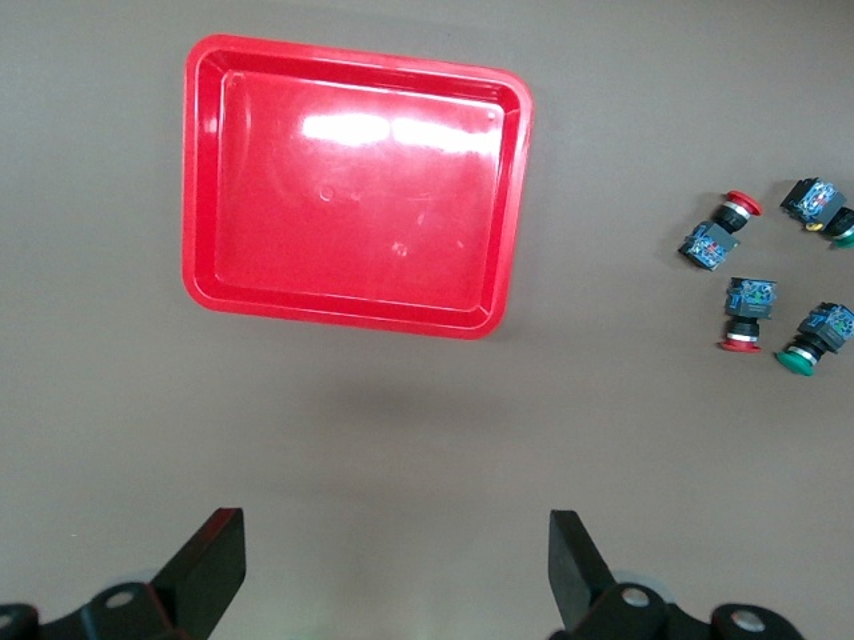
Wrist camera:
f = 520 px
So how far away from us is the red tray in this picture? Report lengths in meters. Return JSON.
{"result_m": 0.530}
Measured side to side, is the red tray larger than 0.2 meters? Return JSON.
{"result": true}
